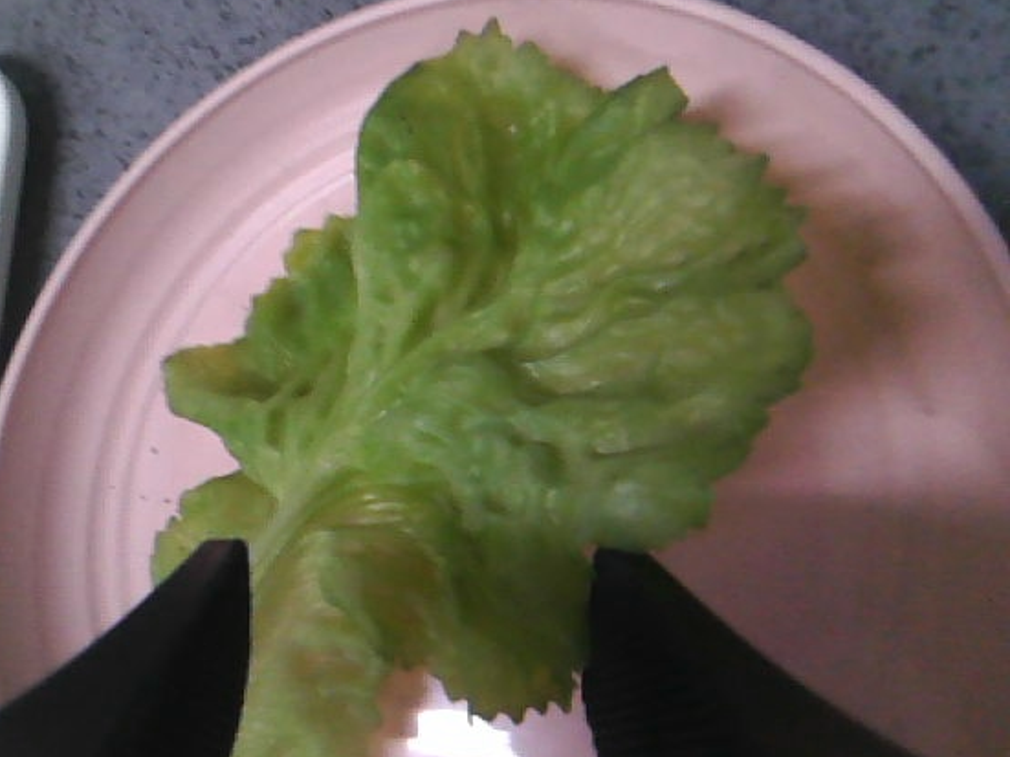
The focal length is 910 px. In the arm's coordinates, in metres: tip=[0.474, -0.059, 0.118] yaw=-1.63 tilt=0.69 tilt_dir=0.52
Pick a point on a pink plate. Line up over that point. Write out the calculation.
Pink plate: pixel (853, 548)
Where the gripper would land: (506, 603)
Gap right in the picture ~ 0.053 m
Gap up in the picture ~ 0.010 m
Picture right, in the arm's axes = (cos(yaw), sin(yaw)) = (cos(-1.63), sin(-1.63)) = (-0.059, -0.998)
Picture up, in the arm's axes = (-sin(yaw), cos(yaw)) = (0.998, -0.059)
Move = gap right * picture right + gap up * picture up = 0.053 * (-0.059, -0.998) + 0.010 * (0.998, -0.059) = (0.007, -0.053) m
New position = tip + move = (0.474, -0.059) + (0.007, -0.053) = (0.481, -0.112) m
Distance to move = sqrt(0.007**2 + (-0.053)**2) = 0.053 m
Already lined up (within 0.02 m)? 0.053 >= 0.02, so no
